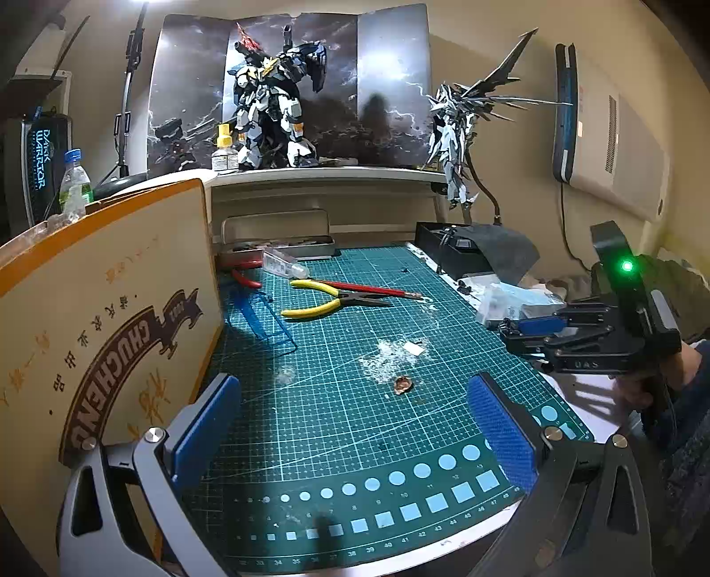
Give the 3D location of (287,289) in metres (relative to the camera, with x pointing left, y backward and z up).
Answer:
(0.085, -0.343, 0.011)

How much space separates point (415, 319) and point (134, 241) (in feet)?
0.875

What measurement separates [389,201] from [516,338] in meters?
0.398

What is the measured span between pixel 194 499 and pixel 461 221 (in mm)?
664

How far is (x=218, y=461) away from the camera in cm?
13.8

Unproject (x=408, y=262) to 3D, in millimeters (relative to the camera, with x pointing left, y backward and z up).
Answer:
(-88, -435, 58)

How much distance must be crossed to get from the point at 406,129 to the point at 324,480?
55.2 cm

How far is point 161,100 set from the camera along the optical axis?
0.297m

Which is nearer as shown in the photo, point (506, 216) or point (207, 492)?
point (207, 492)

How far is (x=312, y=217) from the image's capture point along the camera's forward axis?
50.0 cm

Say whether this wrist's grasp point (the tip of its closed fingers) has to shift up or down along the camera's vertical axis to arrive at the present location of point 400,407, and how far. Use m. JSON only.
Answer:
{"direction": "down", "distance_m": 0.046}

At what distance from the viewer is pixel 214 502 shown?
0.112m

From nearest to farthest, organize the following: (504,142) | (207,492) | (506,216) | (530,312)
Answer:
(207,492)
(530,312)
(504,142)
(506,216)

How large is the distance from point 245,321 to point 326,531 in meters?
0.220

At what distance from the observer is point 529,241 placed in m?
0.370

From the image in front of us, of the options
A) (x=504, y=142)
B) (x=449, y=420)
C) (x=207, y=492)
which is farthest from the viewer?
(x=504, y=142)

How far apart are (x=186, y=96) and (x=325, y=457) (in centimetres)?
58.8

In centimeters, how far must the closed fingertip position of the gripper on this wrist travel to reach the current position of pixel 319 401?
7.9

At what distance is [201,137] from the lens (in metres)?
0.362

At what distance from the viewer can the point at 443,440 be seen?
16.2 cm

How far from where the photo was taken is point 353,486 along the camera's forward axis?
0.134 m

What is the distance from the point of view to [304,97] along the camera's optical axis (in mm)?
439

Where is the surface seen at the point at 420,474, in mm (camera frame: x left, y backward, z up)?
(-41, -141, -109)

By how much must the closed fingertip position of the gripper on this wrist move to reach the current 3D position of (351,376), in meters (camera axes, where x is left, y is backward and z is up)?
(0.002, -0.087, -0.029)

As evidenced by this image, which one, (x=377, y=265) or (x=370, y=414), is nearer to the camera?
(x=370, y=414)

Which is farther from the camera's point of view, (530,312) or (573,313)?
(530,312)

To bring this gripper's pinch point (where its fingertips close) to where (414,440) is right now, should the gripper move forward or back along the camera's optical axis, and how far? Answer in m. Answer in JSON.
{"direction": "forward", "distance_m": 0.033}
